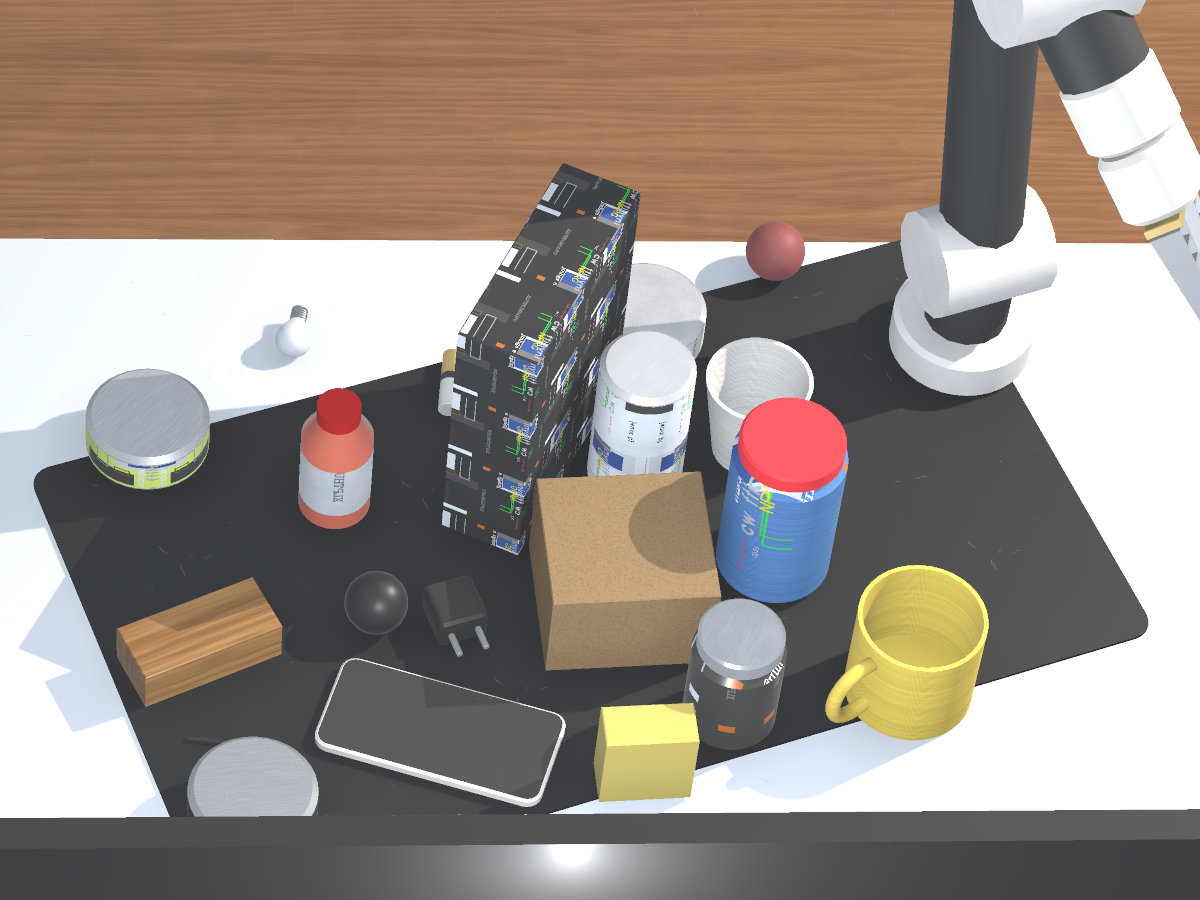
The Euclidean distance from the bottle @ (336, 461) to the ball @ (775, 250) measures 0.4 m.
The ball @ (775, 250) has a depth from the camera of 3.4 m.
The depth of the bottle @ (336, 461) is 3.2 m.
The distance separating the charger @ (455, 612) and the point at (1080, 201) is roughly 1.5 m.
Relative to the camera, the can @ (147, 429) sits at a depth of 3.2 m.
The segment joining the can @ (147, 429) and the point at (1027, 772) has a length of 0.6 m.
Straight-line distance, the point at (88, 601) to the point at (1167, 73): 1.7 m.
